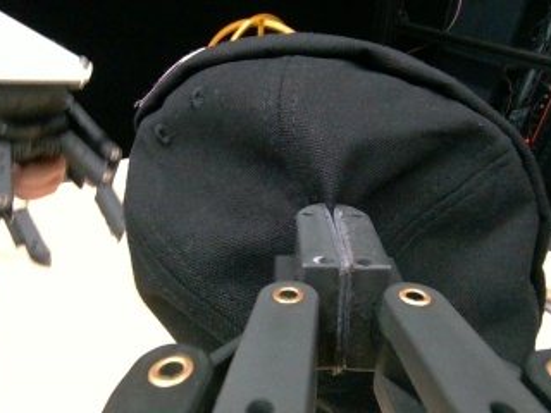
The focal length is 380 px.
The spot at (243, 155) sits 12 cm from the camera.
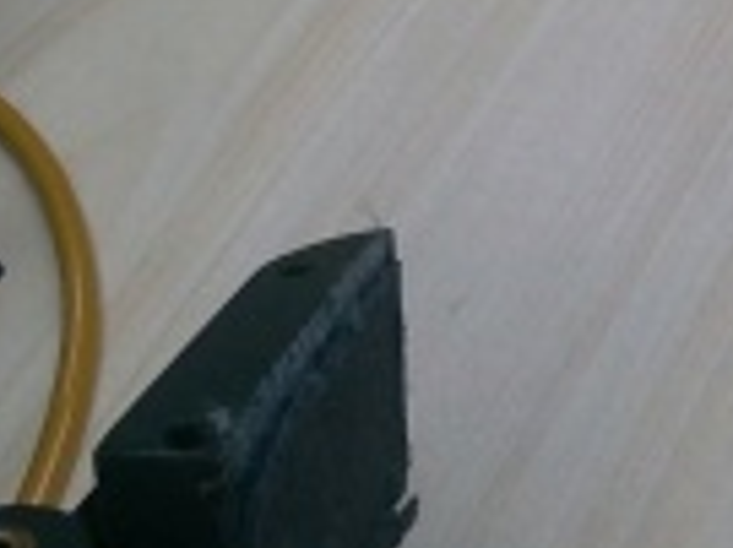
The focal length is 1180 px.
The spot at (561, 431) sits 17 cm from the camera.
